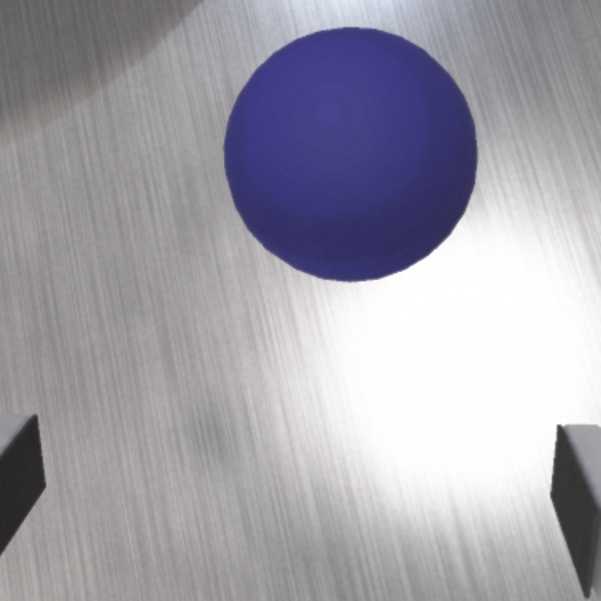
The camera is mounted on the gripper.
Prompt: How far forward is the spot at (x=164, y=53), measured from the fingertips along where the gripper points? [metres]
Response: 0.066 metres

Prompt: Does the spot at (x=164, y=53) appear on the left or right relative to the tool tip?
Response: left

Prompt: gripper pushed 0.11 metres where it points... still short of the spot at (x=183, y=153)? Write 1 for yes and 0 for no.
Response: 0

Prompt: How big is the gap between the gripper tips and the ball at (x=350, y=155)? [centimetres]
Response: 4.2 centimetres

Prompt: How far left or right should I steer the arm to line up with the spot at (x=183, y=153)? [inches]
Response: 1.0 inches left

